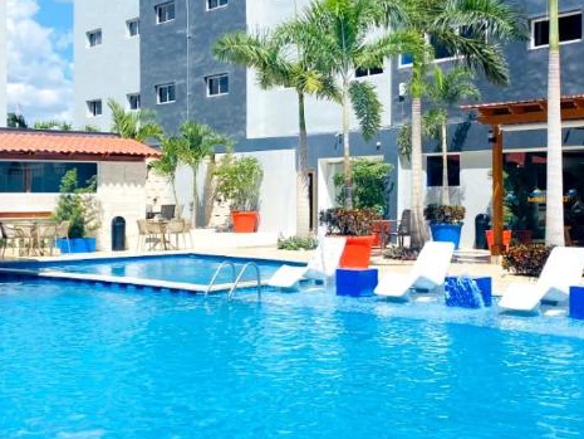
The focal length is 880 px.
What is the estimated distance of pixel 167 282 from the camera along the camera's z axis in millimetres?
18143

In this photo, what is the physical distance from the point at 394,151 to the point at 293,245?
454 centimetres

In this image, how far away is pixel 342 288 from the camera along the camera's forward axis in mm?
16199

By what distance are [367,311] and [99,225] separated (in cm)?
1241

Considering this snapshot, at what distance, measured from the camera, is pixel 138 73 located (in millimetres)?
38825

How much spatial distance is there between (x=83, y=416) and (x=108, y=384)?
1.32m

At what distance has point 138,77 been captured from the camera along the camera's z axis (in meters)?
38.8

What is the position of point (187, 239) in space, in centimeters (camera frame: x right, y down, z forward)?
(-313, 59, 2669)

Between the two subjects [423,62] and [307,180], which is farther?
[307,180]

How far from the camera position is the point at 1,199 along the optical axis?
2325 centimetres

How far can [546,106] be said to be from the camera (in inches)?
727

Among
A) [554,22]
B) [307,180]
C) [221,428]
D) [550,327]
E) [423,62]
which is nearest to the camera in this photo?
[221,428]

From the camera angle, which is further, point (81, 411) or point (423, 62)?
point (423, 62)

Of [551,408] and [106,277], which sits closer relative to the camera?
[551,408]

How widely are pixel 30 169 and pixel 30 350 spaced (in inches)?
518

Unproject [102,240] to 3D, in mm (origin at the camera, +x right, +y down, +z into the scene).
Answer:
(-5283, 584, 24764)

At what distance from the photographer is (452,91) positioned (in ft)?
76.1

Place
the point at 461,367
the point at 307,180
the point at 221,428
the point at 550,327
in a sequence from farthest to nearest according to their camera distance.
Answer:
1. the point at 307,180
2. the point at 550,327
3. the point at 461,367
4. the point at 221,428

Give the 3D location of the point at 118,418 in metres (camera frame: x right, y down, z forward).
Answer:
(-1.54, 1.77, 7.99)

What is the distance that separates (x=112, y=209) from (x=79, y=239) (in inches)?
50.4

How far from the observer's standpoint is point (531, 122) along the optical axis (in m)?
19.9

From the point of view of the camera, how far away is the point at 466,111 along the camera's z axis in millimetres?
24179

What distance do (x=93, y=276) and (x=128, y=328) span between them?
20.4 ft
